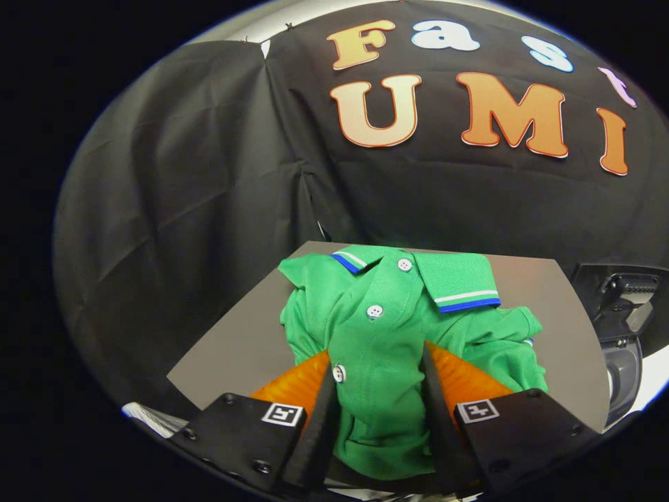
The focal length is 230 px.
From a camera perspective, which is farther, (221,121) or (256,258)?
(256,258)

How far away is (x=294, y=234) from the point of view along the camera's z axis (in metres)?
0.970

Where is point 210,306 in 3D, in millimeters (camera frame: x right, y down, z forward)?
(-478, 224, 746)

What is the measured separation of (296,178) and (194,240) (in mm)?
491

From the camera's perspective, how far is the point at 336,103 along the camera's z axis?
27.47 inches

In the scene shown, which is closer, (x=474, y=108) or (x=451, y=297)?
(x=451, y=297)

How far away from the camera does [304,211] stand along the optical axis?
0.981 metres

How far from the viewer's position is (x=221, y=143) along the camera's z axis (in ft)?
2.097

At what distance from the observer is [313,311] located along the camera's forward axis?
0.512 feet

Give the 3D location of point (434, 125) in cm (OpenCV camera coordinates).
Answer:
(29.9, -48.1, 59.0)

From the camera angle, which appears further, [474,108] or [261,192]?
[261,192]

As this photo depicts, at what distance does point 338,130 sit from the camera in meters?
0.773

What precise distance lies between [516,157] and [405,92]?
443 millimetres

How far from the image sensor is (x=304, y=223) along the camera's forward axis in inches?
39.25

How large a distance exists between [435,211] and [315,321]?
771mm

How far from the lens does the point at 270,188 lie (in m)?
0.836

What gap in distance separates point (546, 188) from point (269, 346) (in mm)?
881
